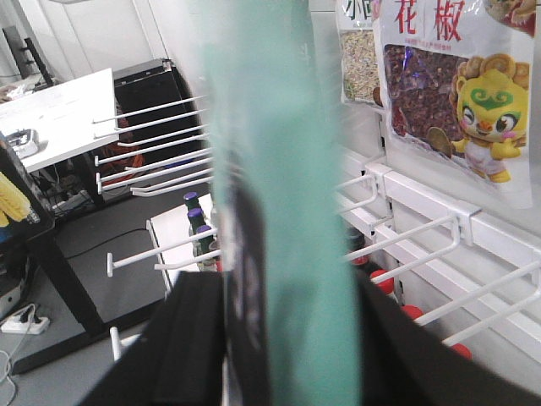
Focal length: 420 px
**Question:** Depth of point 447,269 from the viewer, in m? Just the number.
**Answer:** 0.484

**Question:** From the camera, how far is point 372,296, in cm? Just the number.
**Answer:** 9.5

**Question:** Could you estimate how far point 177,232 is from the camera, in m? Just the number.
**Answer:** 0.993

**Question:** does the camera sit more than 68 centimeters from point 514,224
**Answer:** No.

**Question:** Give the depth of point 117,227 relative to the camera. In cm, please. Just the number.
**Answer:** 254.1

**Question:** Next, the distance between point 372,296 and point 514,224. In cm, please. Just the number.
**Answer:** 34.4

